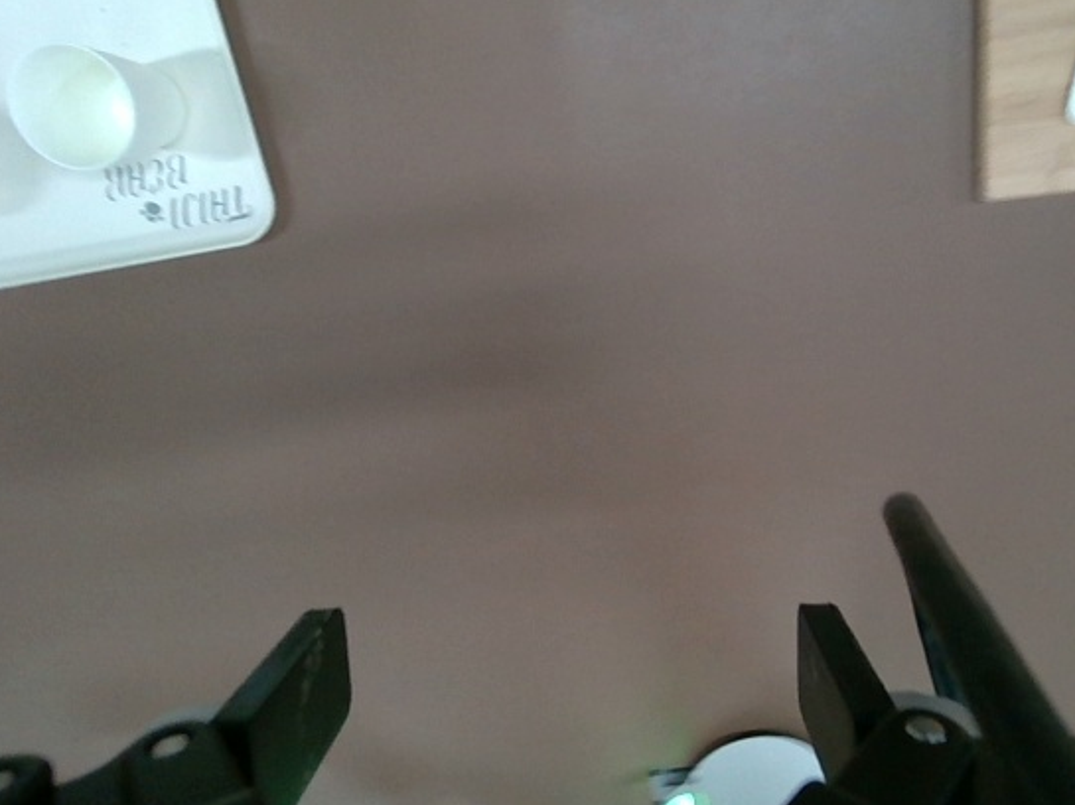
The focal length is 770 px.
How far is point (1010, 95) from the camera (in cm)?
54.0
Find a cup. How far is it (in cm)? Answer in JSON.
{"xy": [93, 109], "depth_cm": 53.0}
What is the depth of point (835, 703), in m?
0.121
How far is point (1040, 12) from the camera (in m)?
0.524
